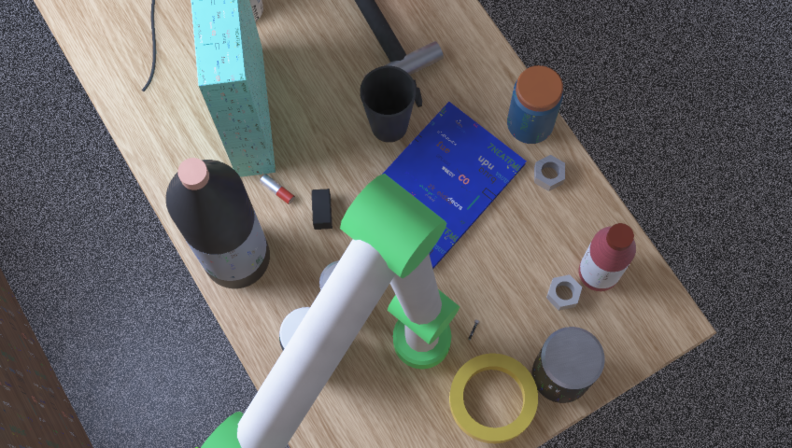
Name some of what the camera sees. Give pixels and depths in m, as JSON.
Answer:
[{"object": "nut", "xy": [553, 164], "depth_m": 1.466}, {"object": "hammer", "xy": [393, 44], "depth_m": 1.510}]

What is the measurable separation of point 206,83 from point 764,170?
131.3 cm

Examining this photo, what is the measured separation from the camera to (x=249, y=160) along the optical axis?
56.16 inches

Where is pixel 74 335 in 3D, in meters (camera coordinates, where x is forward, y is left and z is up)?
(2.056, 0.598, -0.207)

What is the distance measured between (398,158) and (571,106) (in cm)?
80.7

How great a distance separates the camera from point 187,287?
208.2 centimetres

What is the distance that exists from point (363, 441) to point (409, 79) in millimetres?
456

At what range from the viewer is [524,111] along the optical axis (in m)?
1.396

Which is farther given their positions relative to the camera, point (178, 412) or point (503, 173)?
point (178, 412)

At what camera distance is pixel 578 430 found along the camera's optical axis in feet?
6.534

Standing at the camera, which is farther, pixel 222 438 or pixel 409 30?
pixel 409 30

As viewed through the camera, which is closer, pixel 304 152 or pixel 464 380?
pixel 464 380

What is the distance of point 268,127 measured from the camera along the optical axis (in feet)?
4.778

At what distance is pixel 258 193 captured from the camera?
147.1cm

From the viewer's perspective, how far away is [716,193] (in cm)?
213.0

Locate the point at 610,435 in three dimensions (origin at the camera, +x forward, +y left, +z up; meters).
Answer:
(1.988, -0.385, -0.380)

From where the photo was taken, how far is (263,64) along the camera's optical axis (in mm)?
1526

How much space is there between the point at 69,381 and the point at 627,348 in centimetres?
109.8
